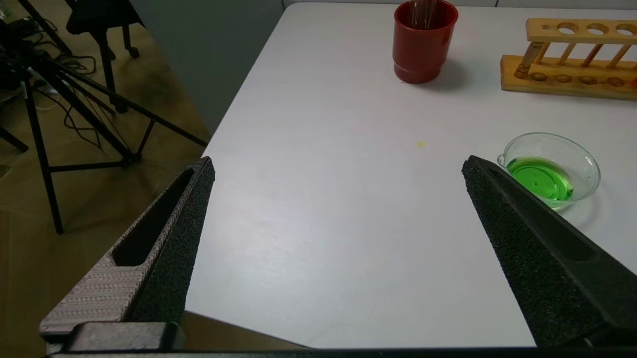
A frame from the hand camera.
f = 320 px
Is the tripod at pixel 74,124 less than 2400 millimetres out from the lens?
Yes.
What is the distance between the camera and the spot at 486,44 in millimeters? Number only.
502
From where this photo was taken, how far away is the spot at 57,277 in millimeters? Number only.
1266
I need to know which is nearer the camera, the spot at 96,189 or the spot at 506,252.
spot at 506,252
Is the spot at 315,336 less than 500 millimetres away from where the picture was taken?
Yes.
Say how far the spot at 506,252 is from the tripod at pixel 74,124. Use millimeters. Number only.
2209
